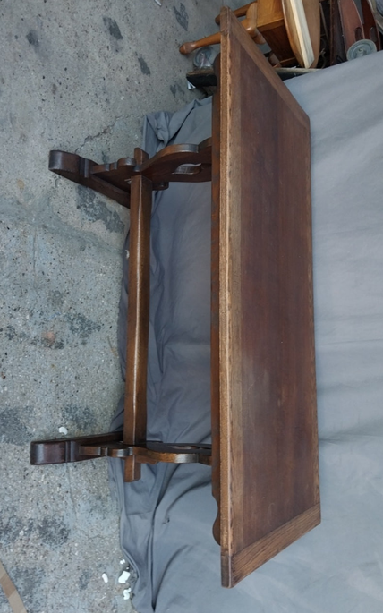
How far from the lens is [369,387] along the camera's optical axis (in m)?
1.40

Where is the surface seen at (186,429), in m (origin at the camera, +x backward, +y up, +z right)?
(-1.54, -0.36, -0.01)

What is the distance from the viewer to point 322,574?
1.35 metres

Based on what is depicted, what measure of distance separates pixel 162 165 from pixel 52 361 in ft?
1.95

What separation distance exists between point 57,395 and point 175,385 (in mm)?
347

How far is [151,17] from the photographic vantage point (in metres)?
1.92

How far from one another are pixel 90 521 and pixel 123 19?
1.56 metres

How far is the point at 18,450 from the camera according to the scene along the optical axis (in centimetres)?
130

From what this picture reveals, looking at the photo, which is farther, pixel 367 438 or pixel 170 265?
pixel 170 265

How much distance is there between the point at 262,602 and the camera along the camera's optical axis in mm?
1383

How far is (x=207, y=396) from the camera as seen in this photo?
60.0 inches

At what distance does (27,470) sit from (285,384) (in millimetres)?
667

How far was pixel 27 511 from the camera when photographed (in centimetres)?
131

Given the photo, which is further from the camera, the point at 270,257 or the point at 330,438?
the point at 330,438

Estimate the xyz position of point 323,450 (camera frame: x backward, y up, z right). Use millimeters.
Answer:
(-1422, -383, 350)

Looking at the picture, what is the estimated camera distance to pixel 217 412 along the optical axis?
3.36 feet

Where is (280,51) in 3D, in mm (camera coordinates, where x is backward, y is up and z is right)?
(-2016, 958, 335)

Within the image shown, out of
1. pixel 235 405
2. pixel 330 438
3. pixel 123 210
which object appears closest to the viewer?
pixel 235 405

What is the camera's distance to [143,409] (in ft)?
4.79

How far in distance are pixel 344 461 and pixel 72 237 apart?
95cm

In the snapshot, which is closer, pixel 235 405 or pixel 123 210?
pixel 235 405

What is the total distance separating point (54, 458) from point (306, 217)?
90cm

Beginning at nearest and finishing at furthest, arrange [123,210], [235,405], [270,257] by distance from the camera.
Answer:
[235,405] < [270,257] < [123,210]
